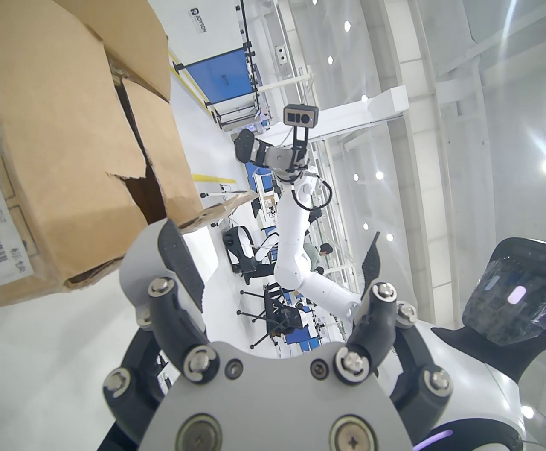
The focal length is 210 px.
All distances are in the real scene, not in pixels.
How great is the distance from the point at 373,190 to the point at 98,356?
9735 mm

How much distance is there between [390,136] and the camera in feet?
25.112

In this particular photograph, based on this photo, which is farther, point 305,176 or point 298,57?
point 298,57

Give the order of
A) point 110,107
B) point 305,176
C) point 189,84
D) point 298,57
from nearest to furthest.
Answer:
point 110,107, point 305,176, point 189,84, point 298,57

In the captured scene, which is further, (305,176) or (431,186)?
(431,186)

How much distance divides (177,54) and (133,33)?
10.879ft

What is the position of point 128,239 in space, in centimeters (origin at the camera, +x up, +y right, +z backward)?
(-1.3, -14.2, -18.8)

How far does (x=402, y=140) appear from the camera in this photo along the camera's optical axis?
7.277m

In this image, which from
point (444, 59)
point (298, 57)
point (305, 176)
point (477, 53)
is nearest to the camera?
point (305, 176)

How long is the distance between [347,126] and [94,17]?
8.100 m

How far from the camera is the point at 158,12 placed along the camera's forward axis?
1936 mm

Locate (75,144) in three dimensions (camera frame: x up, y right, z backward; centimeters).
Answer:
(6.4, -16.1, -15.1)

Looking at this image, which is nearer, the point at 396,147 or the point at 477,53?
the point at 477,53

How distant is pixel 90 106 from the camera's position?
0.177 meters

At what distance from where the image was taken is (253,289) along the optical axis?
3890mm

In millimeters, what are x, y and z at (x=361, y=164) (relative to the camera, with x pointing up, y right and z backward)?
(2656, 3614, -8832)

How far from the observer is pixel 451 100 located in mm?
6023

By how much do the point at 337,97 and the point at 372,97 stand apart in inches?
59.39

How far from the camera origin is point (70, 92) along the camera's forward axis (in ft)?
0.513

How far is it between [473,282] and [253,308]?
6.038 m

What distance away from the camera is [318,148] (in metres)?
9.341

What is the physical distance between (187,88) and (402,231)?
8.824m

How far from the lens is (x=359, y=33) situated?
679.1 centimetres
